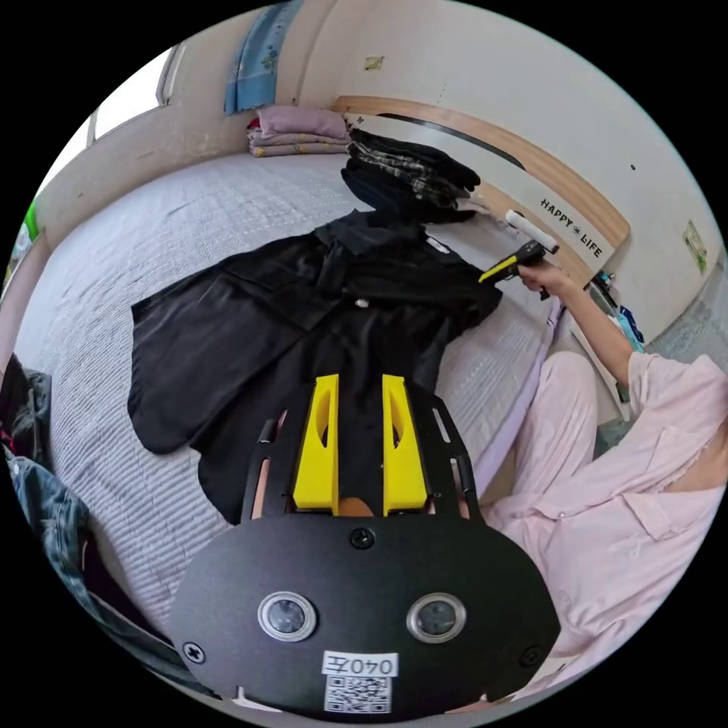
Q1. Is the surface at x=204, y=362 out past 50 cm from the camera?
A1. No.

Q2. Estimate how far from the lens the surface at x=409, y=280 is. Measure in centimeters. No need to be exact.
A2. Around 42 cm.

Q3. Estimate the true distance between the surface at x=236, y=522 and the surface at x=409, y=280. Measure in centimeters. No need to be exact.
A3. Around 50 cm.

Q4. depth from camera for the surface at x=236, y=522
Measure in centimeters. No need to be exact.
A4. Around 17 cm.

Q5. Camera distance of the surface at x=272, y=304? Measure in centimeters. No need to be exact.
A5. Around 31 cm.

